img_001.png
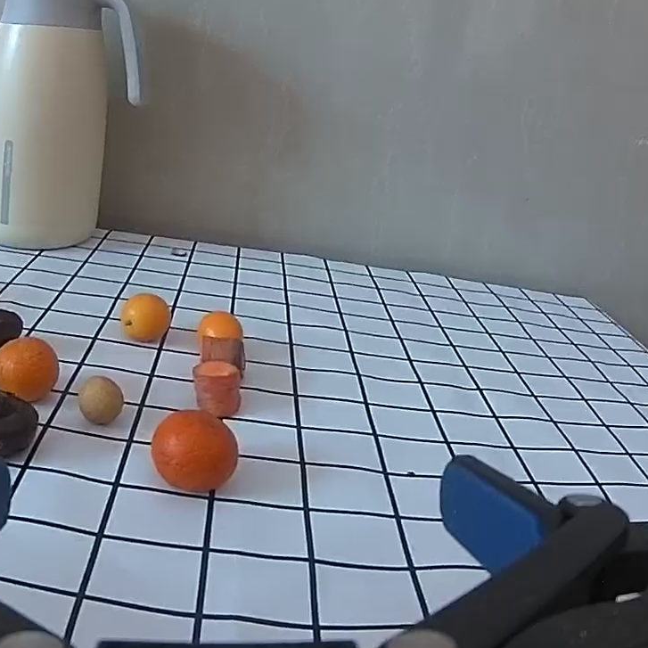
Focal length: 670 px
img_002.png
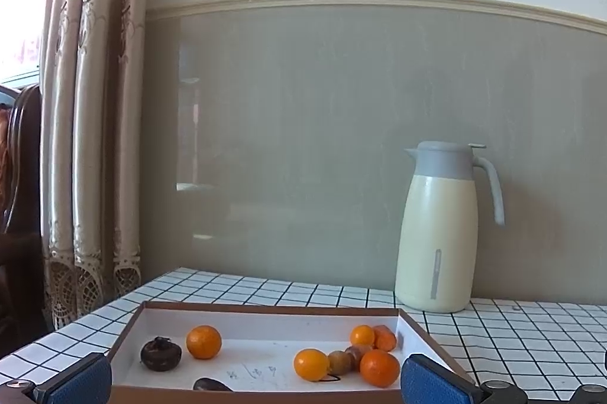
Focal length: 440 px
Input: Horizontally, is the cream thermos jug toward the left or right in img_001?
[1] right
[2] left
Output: [2]
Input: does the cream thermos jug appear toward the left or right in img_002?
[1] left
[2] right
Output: [2]
